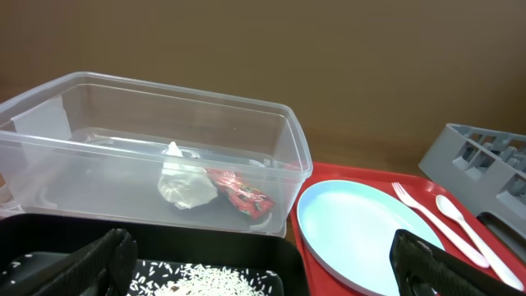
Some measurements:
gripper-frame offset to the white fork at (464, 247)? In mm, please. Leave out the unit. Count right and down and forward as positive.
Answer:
(267, 199, 188)
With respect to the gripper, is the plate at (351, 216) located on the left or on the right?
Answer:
right
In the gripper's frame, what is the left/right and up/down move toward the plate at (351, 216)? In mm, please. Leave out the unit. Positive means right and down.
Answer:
(123, 177)
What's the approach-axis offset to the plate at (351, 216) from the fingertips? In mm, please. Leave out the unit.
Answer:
223
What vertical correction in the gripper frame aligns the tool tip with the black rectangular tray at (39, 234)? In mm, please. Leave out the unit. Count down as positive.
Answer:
104
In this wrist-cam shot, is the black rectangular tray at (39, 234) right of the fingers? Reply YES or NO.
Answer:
NO
